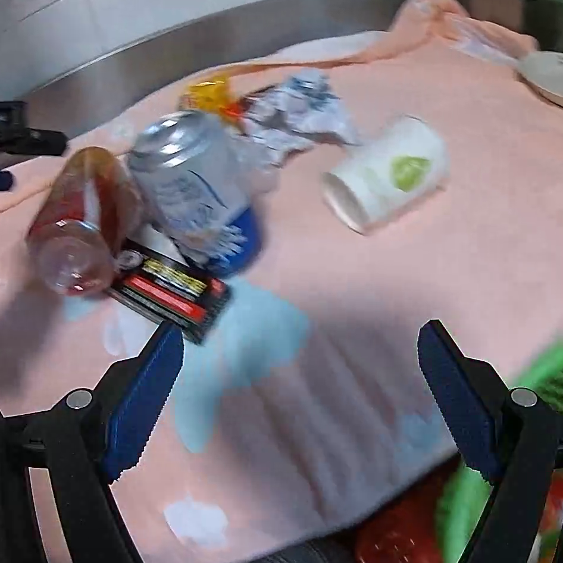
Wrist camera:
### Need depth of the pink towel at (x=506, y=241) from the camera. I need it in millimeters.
About 250 millimeters.

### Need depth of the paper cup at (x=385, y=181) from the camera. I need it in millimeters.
About 245 millimeters.

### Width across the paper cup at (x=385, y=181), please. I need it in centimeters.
About 5.7 centimeters.

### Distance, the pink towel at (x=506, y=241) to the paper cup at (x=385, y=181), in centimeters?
About 10.9 centimeters.

